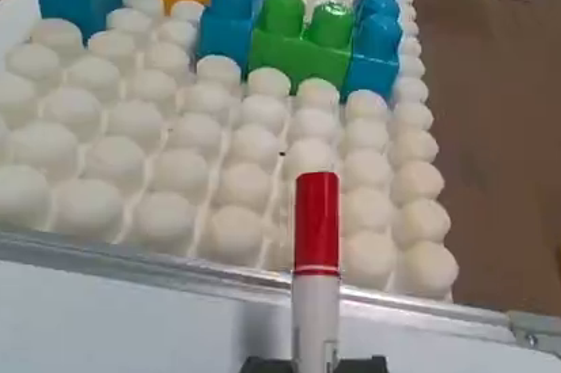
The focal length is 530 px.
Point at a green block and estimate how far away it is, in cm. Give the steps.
Location: (313, 52)
Edge pixels: (254, 31), (349, 55)
Size in the image = √((349 - 254)² + (55 - 31)²) = 98 px
Physical size ≈ 6.0 cm
Distance from the camera = focal length × physical size / size in the image = 530 × 6.0 / 98 = 32.4 cm
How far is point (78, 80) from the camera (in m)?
0.280
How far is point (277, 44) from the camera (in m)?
0.325
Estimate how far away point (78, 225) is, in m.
0.220
